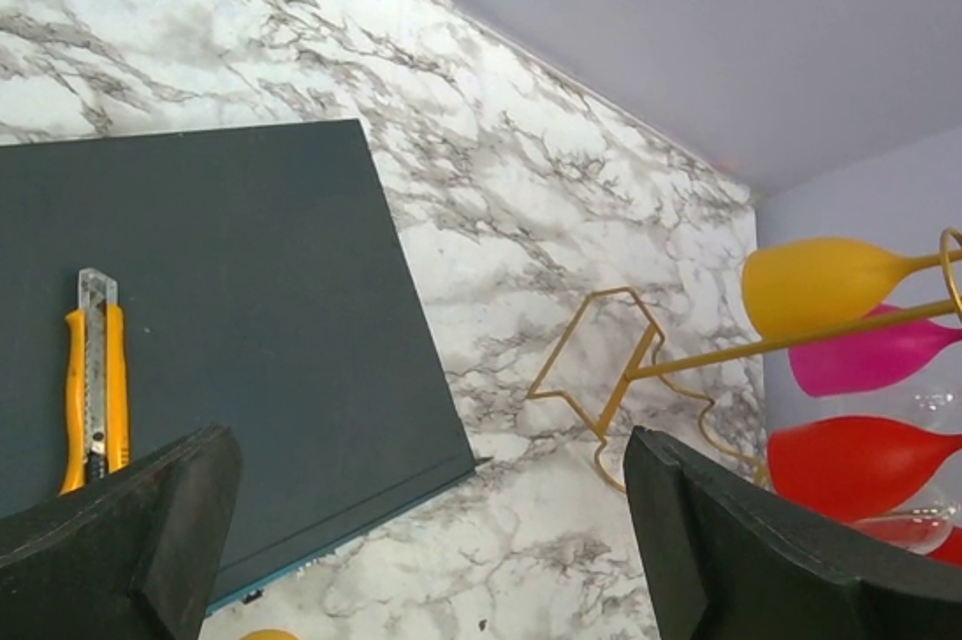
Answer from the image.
- how far ahead along the gripper direction is the orange utility knife
Answer in inches. Digits only.
= 6.3
- Do you need to move left to be aligned with the orange utility knife?
= Yes.
